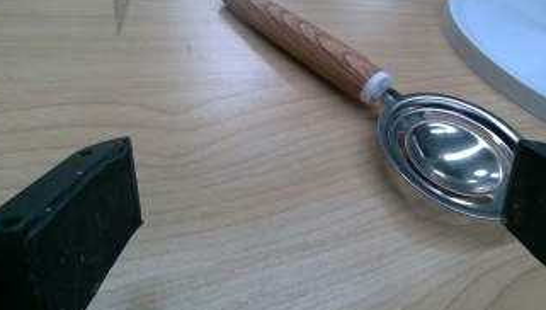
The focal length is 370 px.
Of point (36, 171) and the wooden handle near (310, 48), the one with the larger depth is the wooden handle near (310, 48).
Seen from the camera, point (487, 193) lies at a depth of 14.2 centimeters.
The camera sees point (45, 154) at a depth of 14.0 centimeters.
